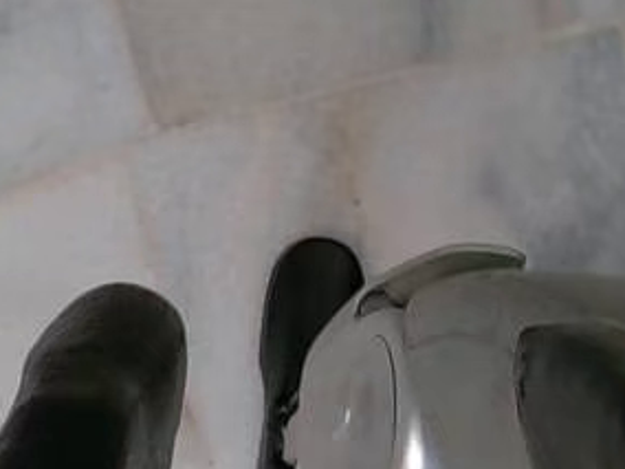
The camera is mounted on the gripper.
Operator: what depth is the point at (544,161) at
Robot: 0.647 metres
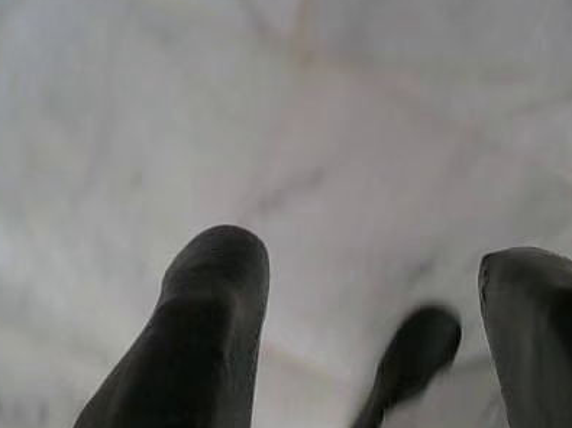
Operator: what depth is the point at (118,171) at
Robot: 0.661 metres
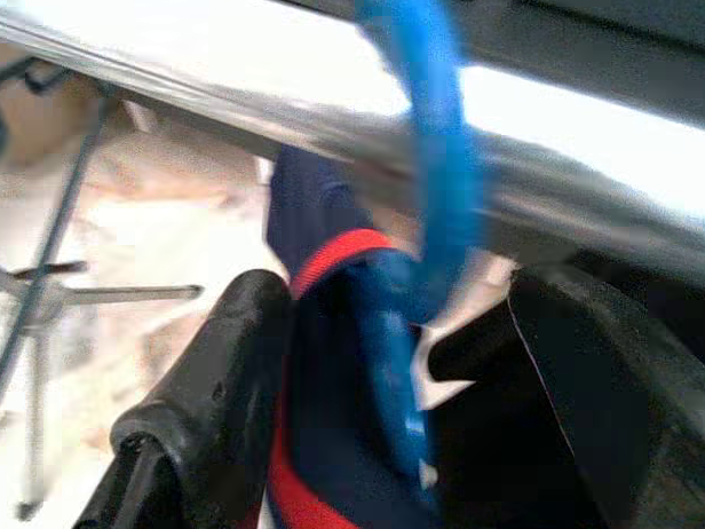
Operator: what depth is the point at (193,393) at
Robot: 0.062 metres
